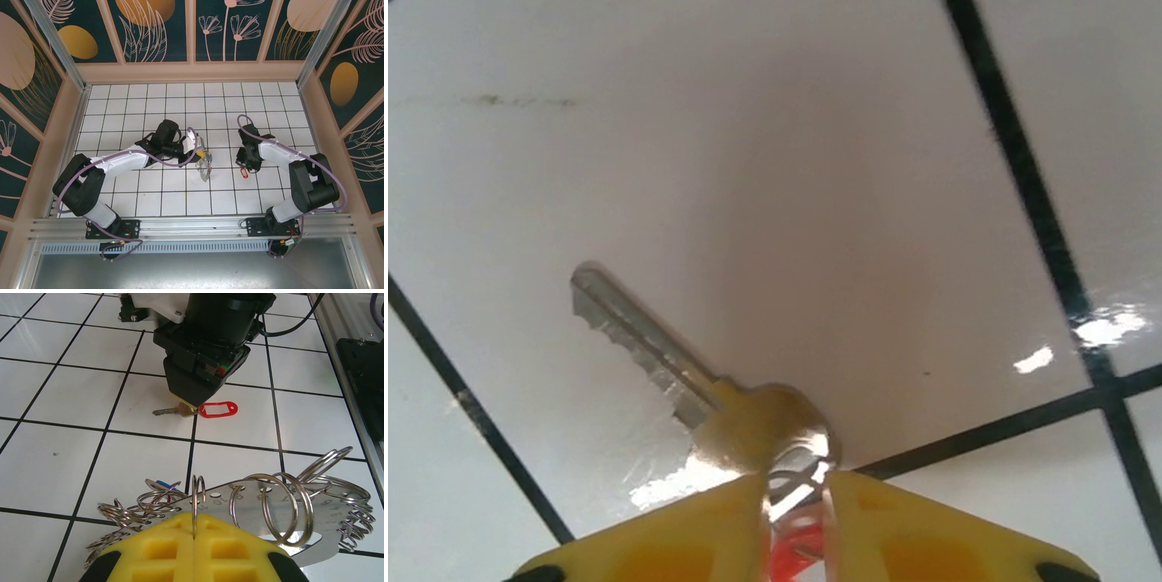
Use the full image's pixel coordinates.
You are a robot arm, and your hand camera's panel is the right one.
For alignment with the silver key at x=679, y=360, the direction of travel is left.
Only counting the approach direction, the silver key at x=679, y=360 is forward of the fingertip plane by 1.4 centimeters.
